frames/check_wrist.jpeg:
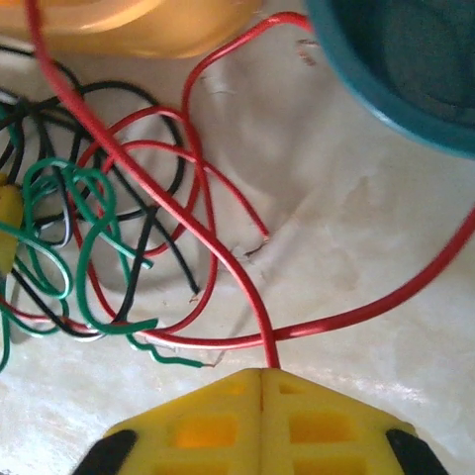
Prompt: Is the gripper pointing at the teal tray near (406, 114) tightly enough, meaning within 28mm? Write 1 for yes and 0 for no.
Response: 0

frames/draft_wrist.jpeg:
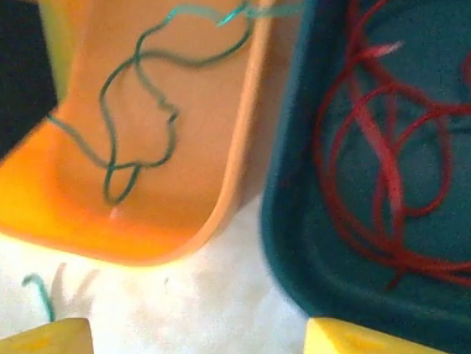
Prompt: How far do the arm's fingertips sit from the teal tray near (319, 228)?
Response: 190mm

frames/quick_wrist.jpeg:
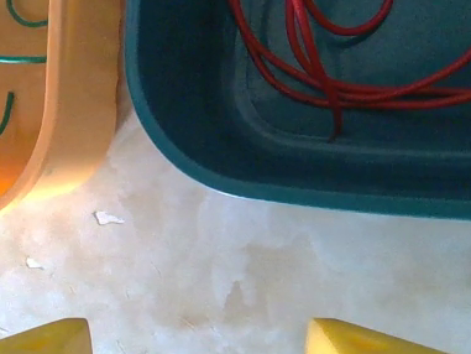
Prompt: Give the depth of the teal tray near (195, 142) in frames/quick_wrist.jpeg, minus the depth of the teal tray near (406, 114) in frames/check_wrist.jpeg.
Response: 102mm

